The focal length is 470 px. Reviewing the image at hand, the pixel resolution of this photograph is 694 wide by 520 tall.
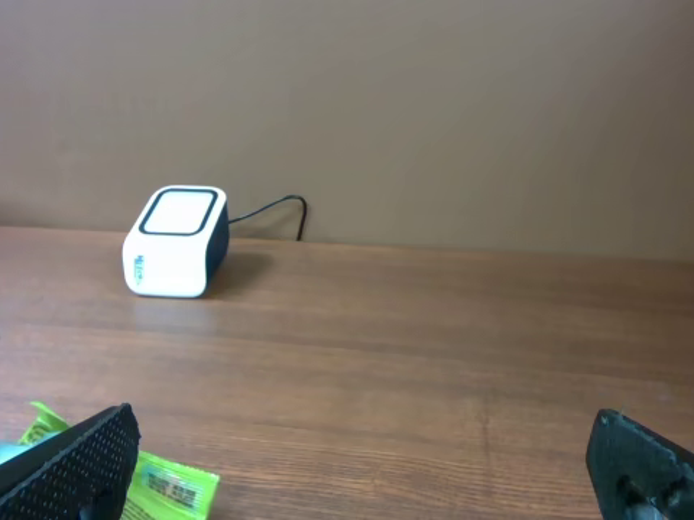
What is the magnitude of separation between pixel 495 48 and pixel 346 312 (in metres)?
0.34

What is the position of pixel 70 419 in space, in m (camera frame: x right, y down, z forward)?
(-0.203, 0.117, 0.349)

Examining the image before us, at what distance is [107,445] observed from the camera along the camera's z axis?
86mm

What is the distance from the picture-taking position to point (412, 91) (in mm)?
548

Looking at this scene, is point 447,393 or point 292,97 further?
point 292,97

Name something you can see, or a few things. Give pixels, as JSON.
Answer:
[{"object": "packet", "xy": [159, 484]}]

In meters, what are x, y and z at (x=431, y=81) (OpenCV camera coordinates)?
(0.099, -0.208, 0.540)

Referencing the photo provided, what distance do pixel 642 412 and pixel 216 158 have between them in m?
0.54

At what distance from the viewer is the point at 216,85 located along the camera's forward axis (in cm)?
57.3

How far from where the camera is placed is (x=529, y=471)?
1.001ft

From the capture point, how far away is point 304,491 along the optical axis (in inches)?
11.55

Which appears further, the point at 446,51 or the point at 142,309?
the point at 446,51

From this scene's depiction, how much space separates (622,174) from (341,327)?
0.39 m

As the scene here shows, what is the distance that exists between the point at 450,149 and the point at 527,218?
13.6 cm

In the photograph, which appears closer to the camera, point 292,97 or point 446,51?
point 446,51

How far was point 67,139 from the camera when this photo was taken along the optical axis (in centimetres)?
62.5

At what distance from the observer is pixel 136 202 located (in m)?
0.65

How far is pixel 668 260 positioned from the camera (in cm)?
59.1
